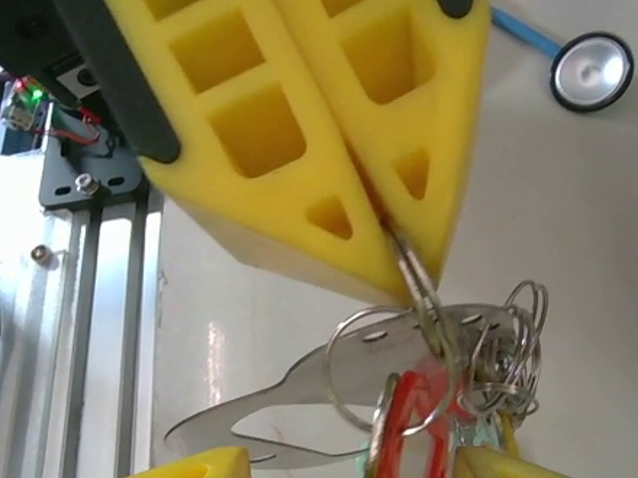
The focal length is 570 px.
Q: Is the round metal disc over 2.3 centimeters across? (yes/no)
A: yes
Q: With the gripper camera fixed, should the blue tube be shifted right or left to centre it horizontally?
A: left
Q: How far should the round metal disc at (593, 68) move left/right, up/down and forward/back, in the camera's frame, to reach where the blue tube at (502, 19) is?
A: 4.2 centimeters to the left, 4.6 centimeters up and 3.9 centimeters forward
